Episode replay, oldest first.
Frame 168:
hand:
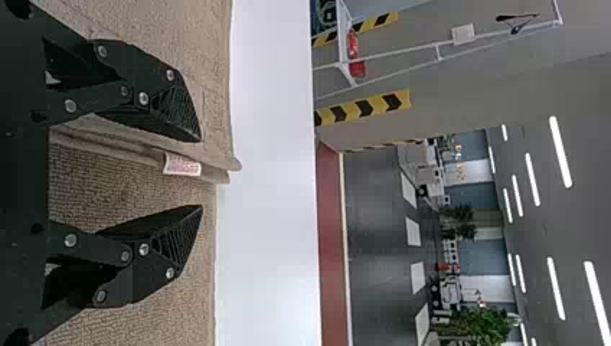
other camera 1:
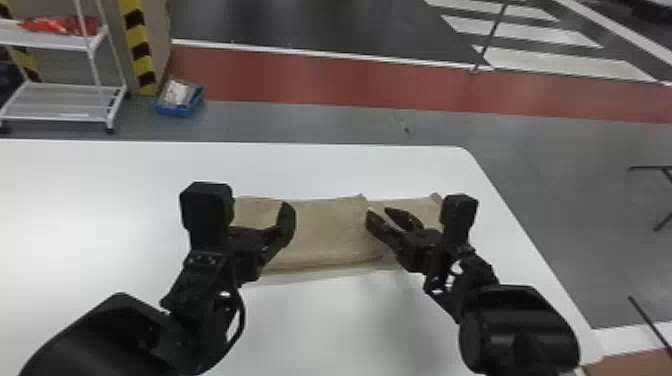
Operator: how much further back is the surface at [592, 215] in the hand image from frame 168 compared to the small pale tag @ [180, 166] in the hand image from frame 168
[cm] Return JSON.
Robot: {"value_cm": 422}
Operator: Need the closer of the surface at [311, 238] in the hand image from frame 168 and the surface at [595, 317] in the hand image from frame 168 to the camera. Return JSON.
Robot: {"value": "surface at [311, 238] in the hand image from frame 168"}
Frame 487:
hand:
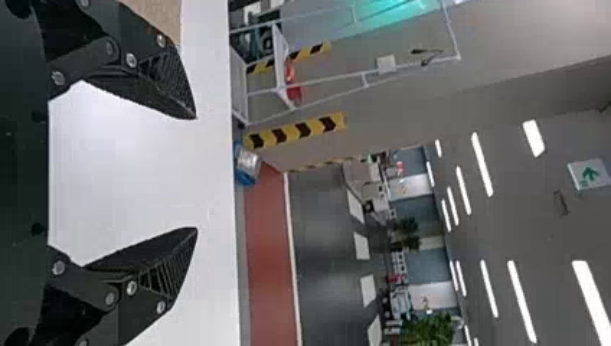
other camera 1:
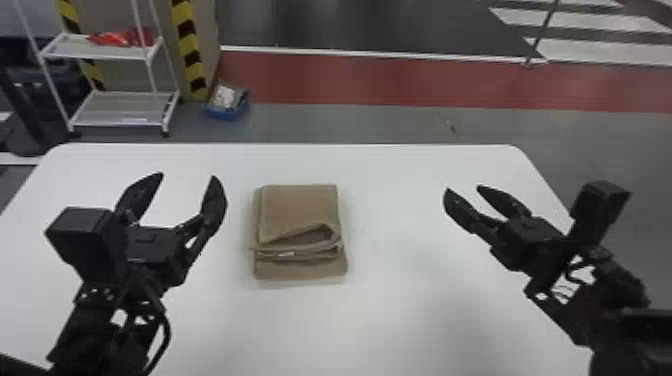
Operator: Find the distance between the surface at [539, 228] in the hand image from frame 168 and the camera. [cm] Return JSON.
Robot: {"value_cm": 751}
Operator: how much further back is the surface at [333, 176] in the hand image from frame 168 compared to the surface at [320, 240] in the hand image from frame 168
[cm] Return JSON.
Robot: {"value_cm": 40}
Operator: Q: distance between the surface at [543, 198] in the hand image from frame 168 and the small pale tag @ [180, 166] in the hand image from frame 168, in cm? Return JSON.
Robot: {"value_cm": 840}
